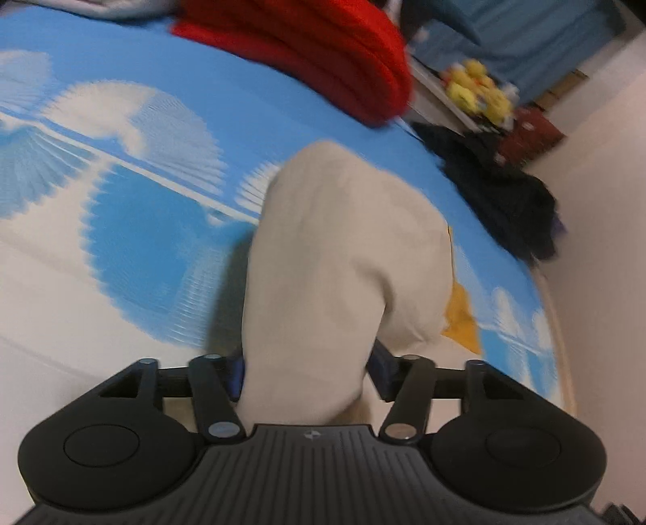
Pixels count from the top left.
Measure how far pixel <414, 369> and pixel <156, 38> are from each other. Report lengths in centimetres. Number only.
49

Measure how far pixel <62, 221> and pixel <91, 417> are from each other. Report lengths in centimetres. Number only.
16

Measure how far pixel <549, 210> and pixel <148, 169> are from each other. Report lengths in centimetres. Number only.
102

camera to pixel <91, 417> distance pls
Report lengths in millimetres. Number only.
51

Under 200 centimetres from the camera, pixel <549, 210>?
Yep.

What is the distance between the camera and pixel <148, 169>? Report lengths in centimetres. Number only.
20

